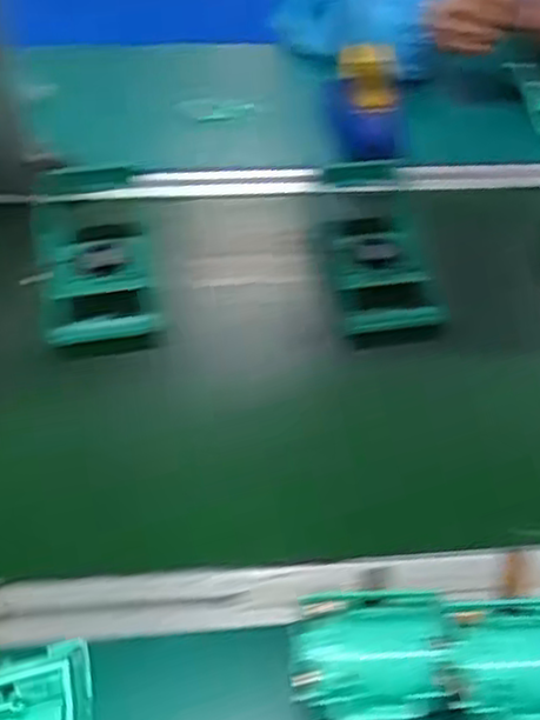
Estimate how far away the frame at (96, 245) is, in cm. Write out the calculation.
Endpoints: (81, 166), (105, 342)
Actual span ≈ 14.8 cm
Span in pixels = sqrt((105 - 81)^2 + (342 - 166)^2) = 178 px
Focal length ≈ 810 px
Depth = focal length * actual span / span in pixels = 810 * 14.8 / 178 = 67.3 cm
